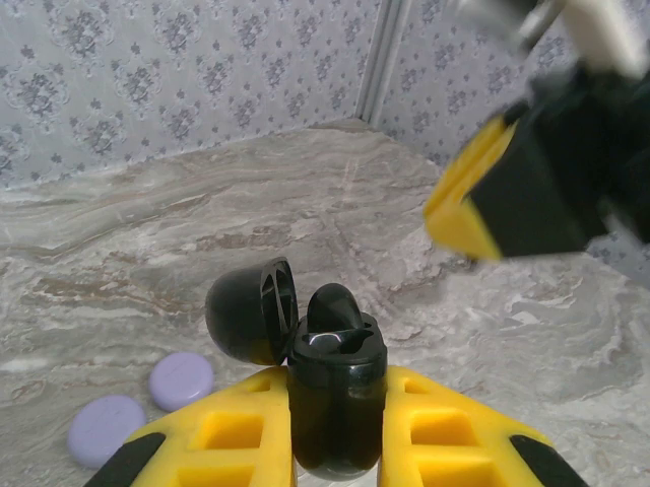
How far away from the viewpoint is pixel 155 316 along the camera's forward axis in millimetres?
376

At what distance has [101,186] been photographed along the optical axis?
50.9 centimetres

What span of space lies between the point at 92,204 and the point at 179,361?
267 mm

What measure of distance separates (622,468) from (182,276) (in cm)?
45.0

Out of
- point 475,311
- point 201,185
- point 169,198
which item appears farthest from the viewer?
point 201,185

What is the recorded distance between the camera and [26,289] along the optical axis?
37.0 centimetres

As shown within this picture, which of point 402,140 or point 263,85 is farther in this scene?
point 402,140

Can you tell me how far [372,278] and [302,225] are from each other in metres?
0.12

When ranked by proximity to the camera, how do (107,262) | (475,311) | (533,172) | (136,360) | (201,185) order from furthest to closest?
(201,185) → (475,311) → (107,262) → (136,360) → (533,172)

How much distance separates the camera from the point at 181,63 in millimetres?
553

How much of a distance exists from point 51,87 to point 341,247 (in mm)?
393

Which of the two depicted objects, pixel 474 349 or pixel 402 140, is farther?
pixel 402 140

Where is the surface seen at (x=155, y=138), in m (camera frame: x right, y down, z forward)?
(-0.259, -0.157, 0.590)

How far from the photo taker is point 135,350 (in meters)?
0.34

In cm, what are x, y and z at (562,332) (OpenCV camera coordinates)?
(27.5, 10.4, 46.7)

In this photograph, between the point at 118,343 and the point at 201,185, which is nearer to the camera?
the point at 118,343

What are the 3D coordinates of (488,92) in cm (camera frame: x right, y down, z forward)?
(28.2, -27.1, 70.7)

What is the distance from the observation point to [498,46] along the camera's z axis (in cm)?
66.9

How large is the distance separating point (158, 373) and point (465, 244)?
258mm

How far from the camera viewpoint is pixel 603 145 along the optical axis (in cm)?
15.6

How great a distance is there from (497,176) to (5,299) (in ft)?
1.38

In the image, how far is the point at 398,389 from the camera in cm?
7.7

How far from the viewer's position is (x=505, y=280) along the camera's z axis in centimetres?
52.1
